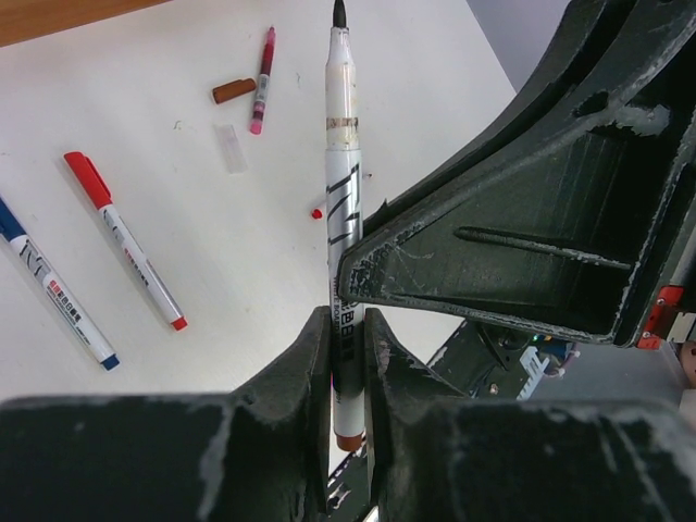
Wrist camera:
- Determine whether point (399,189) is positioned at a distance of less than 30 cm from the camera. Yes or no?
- no
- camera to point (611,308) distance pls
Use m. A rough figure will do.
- I'd estimate 0.12 m.
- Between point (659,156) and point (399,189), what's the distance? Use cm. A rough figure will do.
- About 36 cm apart.
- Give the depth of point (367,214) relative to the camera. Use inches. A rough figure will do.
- Looks like 17 in.
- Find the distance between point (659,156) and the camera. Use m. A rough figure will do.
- Approximately 0.11 m.
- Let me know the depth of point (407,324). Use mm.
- Roughly 425 mm from the viewpoint.
